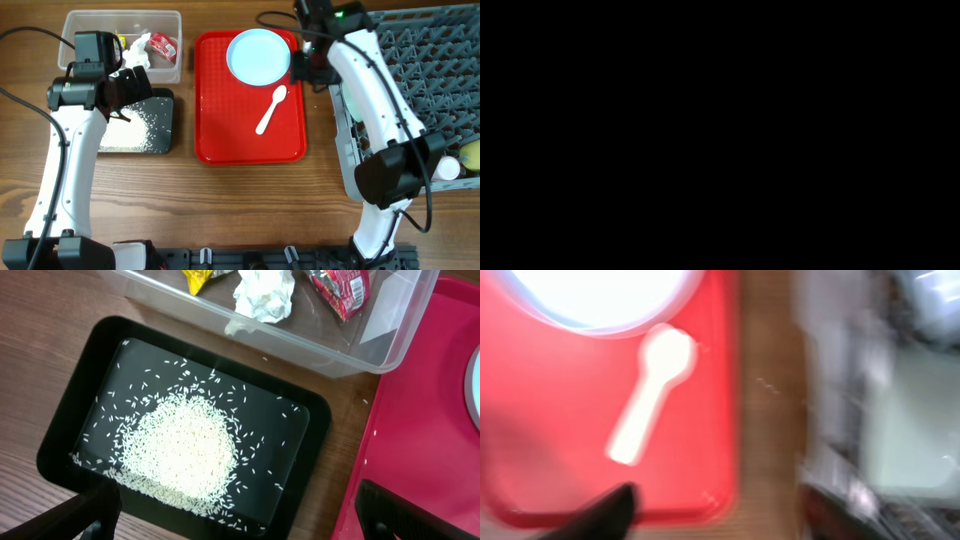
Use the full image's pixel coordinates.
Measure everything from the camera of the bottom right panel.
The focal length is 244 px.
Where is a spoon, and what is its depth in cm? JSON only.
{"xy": [649, 398], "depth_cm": 25.8}
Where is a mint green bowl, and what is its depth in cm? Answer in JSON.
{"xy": [910, 420], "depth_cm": 26.0}
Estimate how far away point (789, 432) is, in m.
0.274
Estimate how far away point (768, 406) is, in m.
0.264
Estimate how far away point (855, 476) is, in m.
0.272
